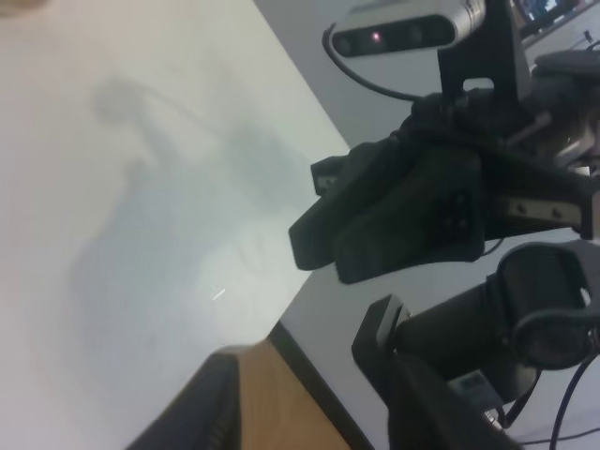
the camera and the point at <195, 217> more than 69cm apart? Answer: nope
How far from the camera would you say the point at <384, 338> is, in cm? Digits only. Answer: 48.5
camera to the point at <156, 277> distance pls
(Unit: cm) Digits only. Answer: 37.9
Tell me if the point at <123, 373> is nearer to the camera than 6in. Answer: nope
